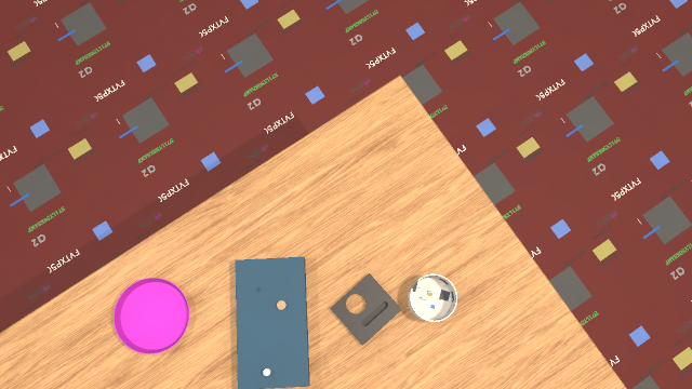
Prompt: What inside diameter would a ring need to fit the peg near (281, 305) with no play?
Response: 1.4 centimetres

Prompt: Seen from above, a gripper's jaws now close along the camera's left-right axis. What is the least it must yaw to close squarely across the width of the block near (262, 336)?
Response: 5°

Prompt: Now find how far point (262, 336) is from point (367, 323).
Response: 16.6 centimetres

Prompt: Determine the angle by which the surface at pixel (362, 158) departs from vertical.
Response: 90°

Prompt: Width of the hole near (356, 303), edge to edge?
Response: 3.2 centimetres

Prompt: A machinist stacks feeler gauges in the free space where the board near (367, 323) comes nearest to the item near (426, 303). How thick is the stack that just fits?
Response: 1.3 centimetres

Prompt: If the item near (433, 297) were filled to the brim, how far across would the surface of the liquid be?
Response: 6.9 centimetres

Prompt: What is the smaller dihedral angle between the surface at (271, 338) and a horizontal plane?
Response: 0°

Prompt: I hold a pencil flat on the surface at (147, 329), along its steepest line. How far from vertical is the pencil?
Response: 90°

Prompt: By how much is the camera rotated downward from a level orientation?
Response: 79°

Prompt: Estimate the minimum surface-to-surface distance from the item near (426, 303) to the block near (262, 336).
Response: 16.1 centimetres

